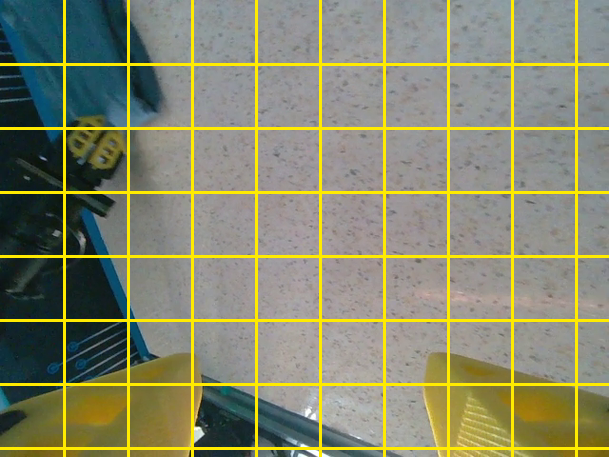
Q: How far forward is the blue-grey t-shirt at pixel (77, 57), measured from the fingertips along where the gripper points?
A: 36.3cm
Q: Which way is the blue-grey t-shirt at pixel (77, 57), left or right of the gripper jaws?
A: left
